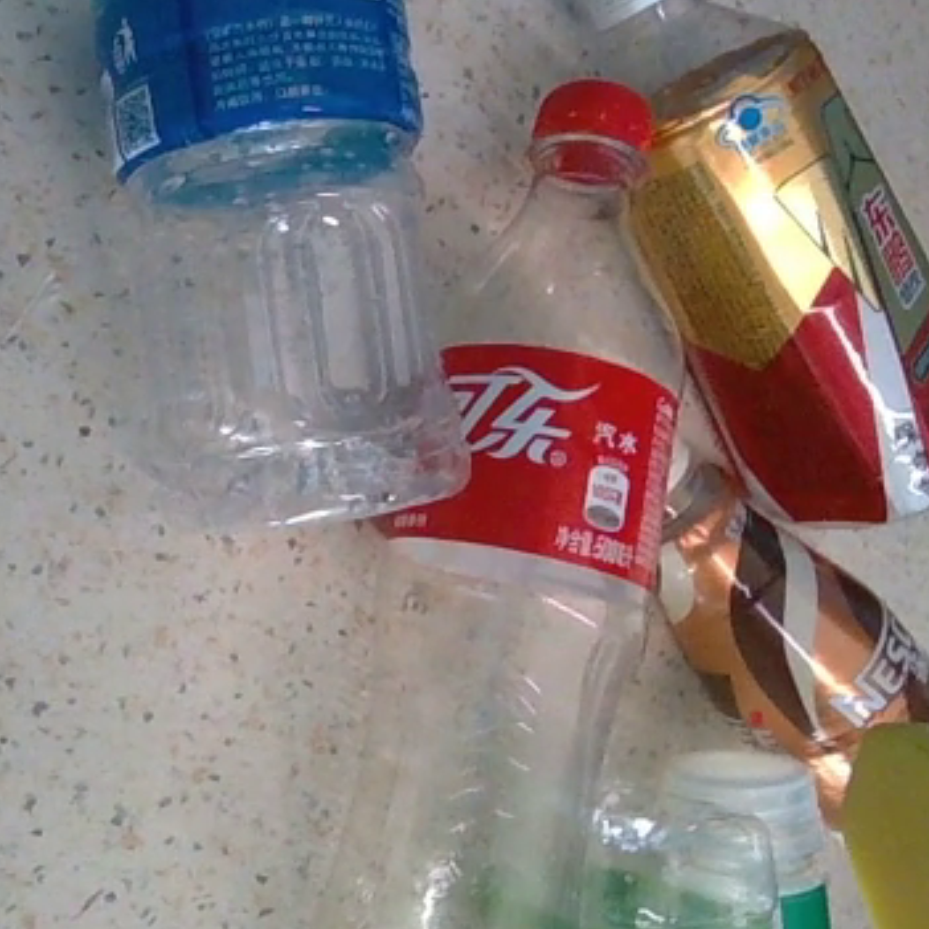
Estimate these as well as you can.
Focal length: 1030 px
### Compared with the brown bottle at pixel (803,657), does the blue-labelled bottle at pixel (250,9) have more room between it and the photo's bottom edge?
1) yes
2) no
1

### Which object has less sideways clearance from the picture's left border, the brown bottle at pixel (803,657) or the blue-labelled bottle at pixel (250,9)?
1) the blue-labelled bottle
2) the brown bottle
1

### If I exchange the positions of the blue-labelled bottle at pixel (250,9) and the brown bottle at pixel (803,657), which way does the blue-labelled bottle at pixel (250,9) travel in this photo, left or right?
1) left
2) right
2

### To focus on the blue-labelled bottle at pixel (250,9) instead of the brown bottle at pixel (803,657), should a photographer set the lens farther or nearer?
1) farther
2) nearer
2

